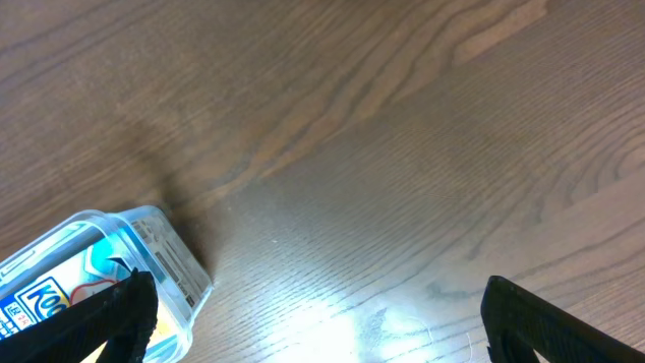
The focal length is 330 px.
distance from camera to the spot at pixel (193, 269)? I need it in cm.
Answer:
approx. 32.2 cm
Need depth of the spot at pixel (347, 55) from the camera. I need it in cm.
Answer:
approx. 31.6 cm
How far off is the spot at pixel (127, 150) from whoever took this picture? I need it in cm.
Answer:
approx. 32.5 cm
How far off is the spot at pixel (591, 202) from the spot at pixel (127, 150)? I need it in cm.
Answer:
approx. 46.9 cm
